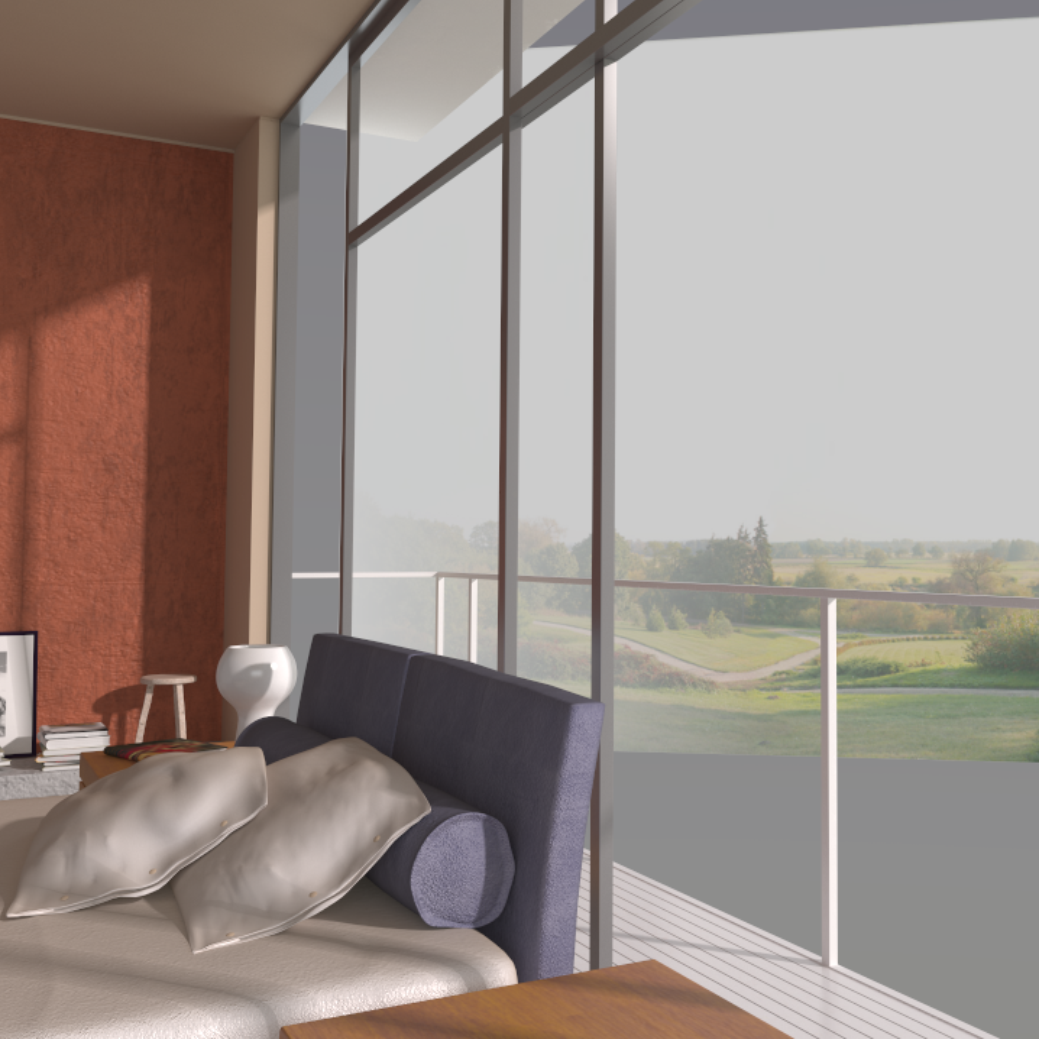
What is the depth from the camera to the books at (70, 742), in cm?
551.5
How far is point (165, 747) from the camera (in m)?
3.877
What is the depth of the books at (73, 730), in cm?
552.2
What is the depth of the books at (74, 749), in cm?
551.4
